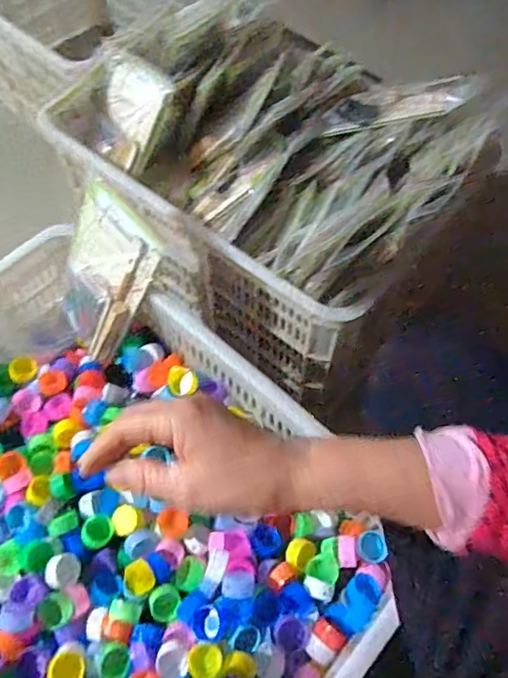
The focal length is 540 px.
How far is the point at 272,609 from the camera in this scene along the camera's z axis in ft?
1.853

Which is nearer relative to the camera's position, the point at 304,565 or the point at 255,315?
the point at 304,565

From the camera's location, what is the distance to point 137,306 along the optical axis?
667mm

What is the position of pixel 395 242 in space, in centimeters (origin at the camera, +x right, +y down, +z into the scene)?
(15.6, -10.6, 59.4)

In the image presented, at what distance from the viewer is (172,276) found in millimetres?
878

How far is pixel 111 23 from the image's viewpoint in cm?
133.0

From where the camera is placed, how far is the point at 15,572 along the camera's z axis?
0.563 meters

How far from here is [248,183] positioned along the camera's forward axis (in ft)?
2.318

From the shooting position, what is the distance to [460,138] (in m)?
0.694

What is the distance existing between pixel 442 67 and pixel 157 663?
158.6cm

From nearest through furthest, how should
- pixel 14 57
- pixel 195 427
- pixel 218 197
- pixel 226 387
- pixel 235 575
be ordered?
pixel 195 427 → pixel 235 575 → pixel 226 387 → pixel 218 197 → pixel 14 57

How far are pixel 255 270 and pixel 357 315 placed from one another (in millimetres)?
140

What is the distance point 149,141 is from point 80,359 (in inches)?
13.28

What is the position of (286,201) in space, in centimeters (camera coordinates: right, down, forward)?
(4.3, -18.6, 72.3)

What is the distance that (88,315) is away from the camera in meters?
0.707

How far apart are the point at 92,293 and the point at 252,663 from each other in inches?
17.93

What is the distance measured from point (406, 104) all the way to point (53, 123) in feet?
1.711

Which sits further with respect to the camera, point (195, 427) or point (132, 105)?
point (132, 105)

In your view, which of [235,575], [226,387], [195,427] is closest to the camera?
[195,427]

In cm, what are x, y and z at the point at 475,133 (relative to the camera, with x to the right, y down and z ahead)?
(27.9, -25.8, 67.5)

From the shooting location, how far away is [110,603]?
1.854ft

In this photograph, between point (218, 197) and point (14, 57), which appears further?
point (14, 57)

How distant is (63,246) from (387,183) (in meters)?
0.439
